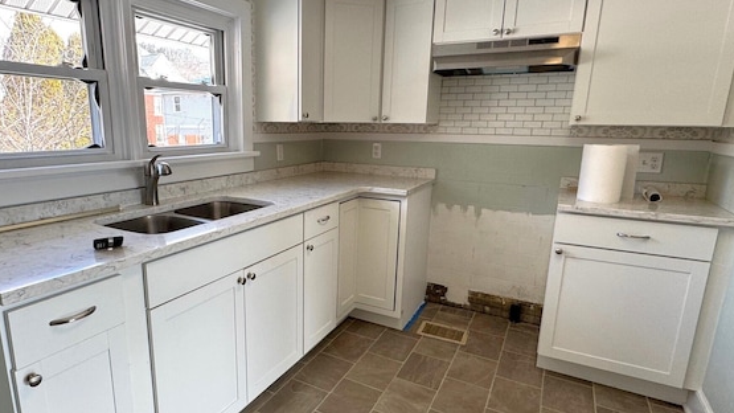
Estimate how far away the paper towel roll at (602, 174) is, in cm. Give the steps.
Edge pixels: (602, 144), (602, 204)
Physical size ~ 31.3 cm
Size in pixels = 204 - 144 = 60 px
Focal length ~ 420 px
Distance = focal length * physical size / size in pixels = 420 * 31.3 / 60 = 219.1 cm
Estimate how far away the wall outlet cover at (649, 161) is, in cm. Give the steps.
Edge pixels: (638, 162), (663, 162)
Physical size ~ 14.7 cm
Size in pixels = 663 - 638 = 25 px
Distance = focal length * physical size / size in pixels = 420 * 14.7 / 25 = 247.0 cm
